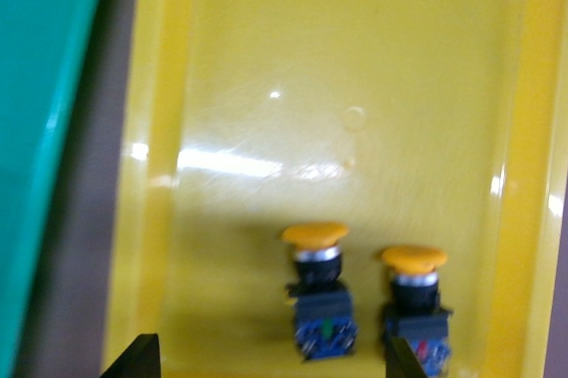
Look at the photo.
Looking at the gripper, is the tray near (393,102) off to its left or its right?
Right.
How much reach is still needed along the approach axis to get level with the tray near (393,102)?
Approximately 10 centimetres.
fingertips to the yellow button near (409,259), full move in tool frame pls
Right 8 centimetres, up 2 centimetres, forward 7 centimetres.
What is the up/down distance the TCP must travel in the tool frame to align with the tray near (393,102)?
Up 12 centimetres.
